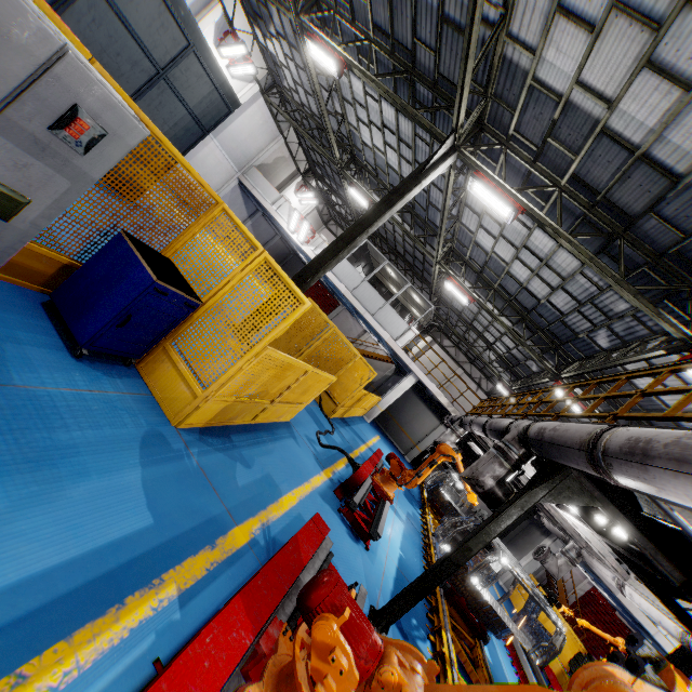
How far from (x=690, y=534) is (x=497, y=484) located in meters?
2.44

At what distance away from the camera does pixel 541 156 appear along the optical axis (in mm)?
8984

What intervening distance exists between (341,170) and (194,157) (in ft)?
31.2

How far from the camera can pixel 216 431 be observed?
16.3 ft

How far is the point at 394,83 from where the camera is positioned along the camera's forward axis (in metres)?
11.7

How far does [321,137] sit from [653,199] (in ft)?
56.2

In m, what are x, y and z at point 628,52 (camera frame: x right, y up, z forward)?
(4.87, 5.06, 5.96)

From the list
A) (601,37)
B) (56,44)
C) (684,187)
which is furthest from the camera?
(684,187)

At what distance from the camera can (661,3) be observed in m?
5.22

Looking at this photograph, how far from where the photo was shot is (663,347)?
877cm

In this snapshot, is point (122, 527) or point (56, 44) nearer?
point (56, 44)

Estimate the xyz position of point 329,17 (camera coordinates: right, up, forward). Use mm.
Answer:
(-590, 11552, 12180)

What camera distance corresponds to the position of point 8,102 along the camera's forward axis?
6.97ft

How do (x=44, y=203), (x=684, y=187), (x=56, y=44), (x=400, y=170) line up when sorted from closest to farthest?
(x=56, y=44) < (x=44, y=203) < (x=684, y=187) < (x=400, y=170)

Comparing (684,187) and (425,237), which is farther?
(425,237)

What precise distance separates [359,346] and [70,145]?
1200 inches

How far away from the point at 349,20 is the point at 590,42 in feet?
27.6

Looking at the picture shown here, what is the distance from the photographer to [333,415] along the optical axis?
12.3m

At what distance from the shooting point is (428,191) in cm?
1508

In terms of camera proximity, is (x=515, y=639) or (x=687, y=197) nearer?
(x=687, y=197)

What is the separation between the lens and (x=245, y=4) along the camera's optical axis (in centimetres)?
1688

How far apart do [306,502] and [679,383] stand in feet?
40.2

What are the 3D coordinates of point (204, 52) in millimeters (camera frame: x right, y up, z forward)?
(-3667, 7629, 8992)
